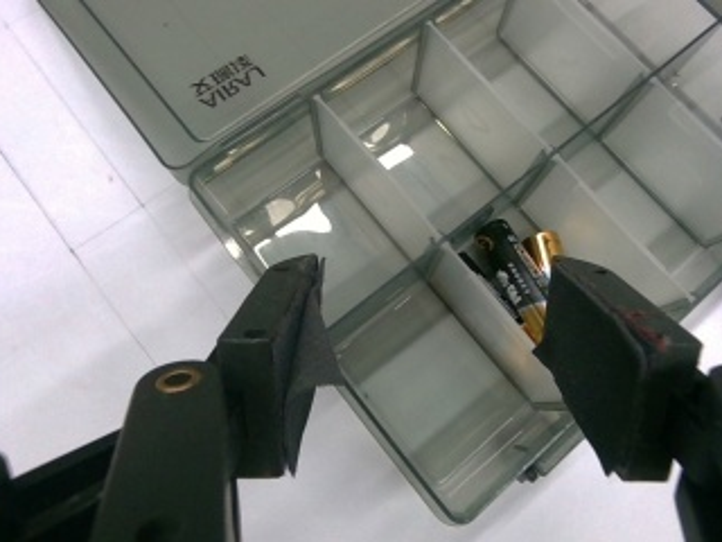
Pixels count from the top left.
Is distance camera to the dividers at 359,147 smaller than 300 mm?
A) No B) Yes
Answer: B
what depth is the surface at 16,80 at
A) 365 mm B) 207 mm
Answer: B
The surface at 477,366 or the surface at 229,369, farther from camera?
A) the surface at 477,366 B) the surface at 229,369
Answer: A
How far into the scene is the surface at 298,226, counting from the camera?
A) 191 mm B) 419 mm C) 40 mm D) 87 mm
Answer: A
